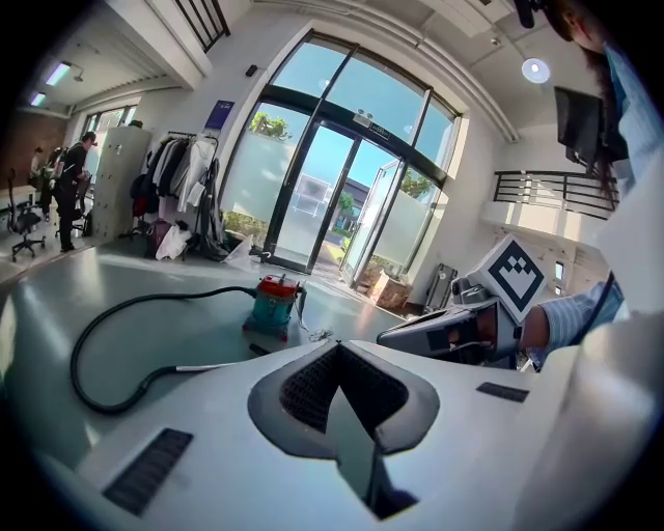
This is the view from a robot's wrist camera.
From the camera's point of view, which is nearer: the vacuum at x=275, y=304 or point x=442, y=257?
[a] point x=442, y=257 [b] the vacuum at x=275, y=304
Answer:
[b] the vacuum at x=275, y=304
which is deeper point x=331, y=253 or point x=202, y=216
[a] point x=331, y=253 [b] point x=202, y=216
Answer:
[a] point x=331, y=253
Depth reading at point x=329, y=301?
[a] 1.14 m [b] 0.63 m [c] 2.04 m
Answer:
[c] 2.04 m
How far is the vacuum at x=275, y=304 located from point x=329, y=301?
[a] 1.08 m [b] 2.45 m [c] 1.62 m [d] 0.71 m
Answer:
[a] 1.08 m
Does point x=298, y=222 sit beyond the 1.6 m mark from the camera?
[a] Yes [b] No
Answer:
[a] Yes
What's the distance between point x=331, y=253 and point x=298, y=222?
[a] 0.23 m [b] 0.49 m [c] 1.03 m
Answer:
[c] 1.03 m
